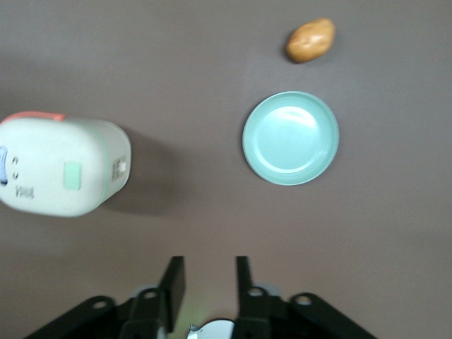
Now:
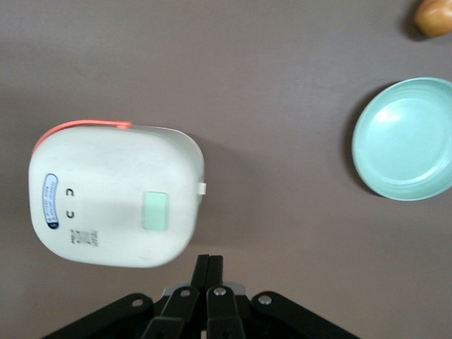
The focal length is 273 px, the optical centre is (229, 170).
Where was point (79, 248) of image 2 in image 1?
[21, 199]
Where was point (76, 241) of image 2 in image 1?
[19, 195]
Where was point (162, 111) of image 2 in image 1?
[102, 108]
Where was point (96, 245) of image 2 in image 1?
[32, 198]
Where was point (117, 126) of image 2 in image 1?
[53, 117]
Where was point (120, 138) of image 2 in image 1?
[50, 125]
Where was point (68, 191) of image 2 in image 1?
[14, 159]
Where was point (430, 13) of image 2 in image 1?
[292, 45]
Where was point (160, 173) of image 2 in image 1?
[75, 150]
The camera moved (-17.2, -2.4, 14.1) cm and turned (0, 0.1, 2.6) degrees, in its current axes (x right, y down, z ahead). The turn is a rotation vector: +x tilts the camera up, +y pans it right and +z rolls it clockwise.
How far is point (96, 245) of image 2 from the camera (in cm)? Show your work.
Match in image 1: (32, 198)
Lens distortion: small
Without the rotation = (32, 198) rotated by (0, -0.1, -2.6) degrees = (33, 207)
Disparity in x = 33 − 96 = -63 px
Pixels from centre = 33 − 229 = -196 px
Depth = (focal length × move right − pixels from centre × move ahead) ÷ disparity = (273 × (-17.2) − (-196) × 14.1) ÷ (-63) = (-4695.6 − (-2763.6)) ÷ (-63) = -1932 ÷ (-63) = 30.7 cm
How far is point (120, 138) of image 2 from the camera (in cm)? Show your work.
Match in image 1: (50, 125)
Lens distortion: small
Without the rotation = (50, 125) rotated by (0, -0.1, -2.6) degrees = (47, 133)
Disparity in x = 47 − 120 = -73 px
Pixels from centre = 47 − 229 = -182 px
Depth = (focal length × move right − pixels from centre × move ahead) ÷ disparity = (273 × (-17.2) − (-182) × 14.1) ÷ (-73) = (-4695.6 − (-2566.2)) ÷ (-73) = -2129.4 ÷ (-73) = 29.2 cm
